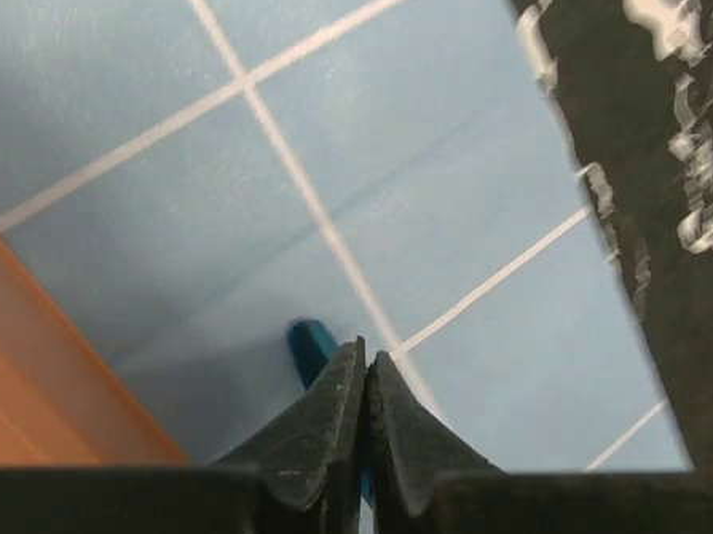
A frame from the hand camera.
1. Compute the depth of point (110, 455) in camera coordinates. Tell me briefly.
By my estimate, point (110, 455) is 13.0 cm from the camera.
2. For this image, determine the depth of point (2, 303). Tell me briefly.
The camera is separated from point (2, 303) by 12.1 cm.
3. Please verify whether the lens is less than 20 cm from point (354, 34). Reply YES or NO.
YES
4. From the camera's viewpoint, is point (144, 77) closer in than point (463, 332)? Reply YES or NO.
YES
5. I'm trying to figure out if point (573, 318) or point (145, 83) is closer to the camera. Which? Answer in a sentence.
Of point (573, 318) and point (145, 83), the one in front from the camera's view is point (145, 83).
